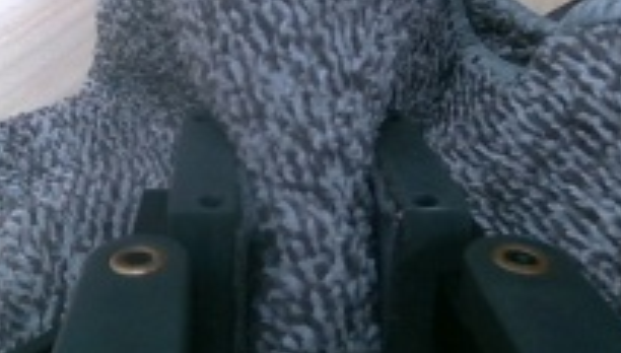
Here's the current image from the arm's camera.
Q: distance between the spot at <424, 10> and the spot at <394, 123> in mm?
17 mm
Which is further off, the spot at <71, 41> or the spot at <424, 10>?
the spot at <71, 41>
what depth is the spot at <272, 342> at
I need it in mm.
81 mm
